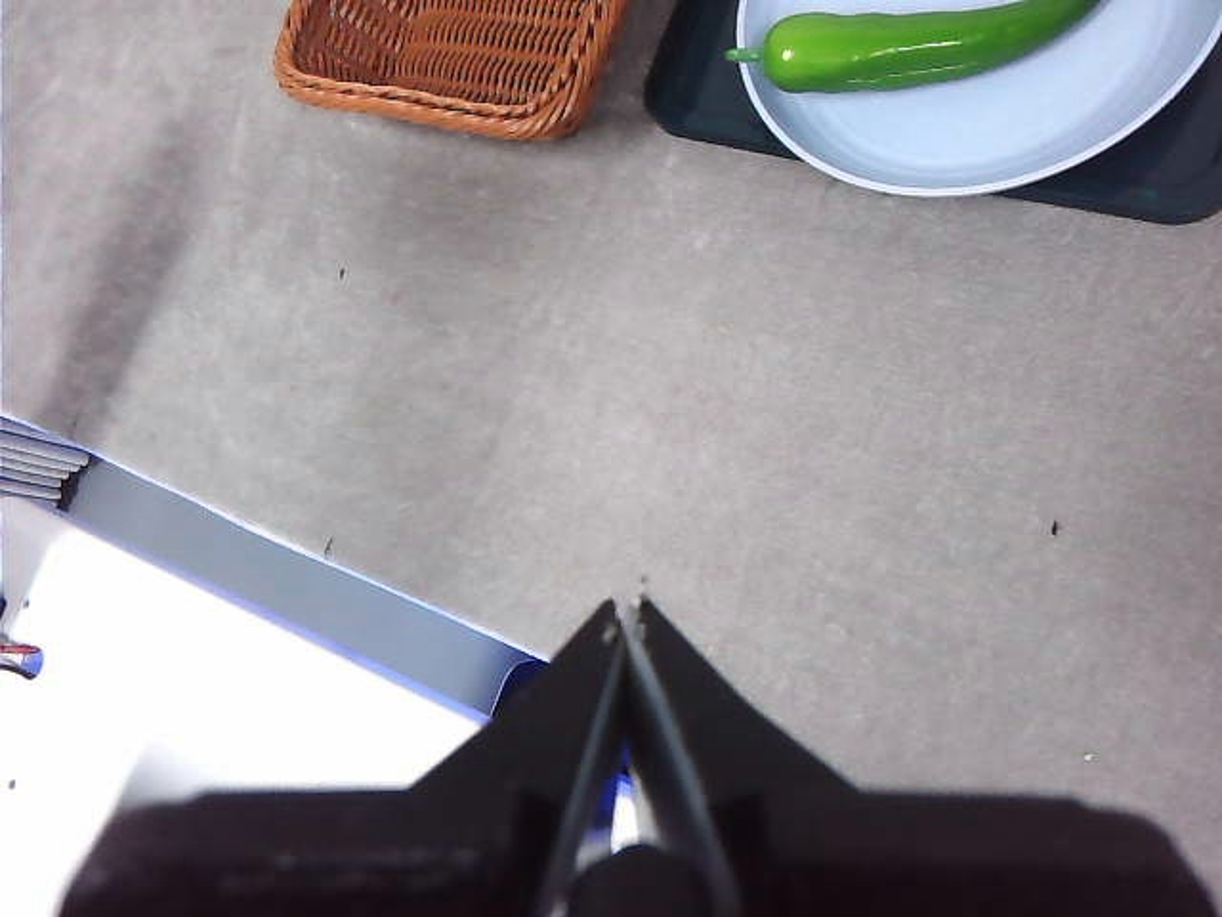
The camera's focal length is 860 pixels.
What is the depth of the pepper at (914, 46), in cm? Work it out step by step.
True span ≈ 13.4 cm
Edges: (728, 57), (1050, 39)
Span in pixels = √((1050 - 728)² + (57 - 39)²) = 323 px
Distance = focal length · true span / span in pixels = 860 · 13.4 / 323 = 35.7 cm
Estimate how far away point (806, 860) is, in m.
0.05
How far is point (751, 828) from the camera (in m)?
0.06
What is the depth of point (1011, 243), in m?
0.36
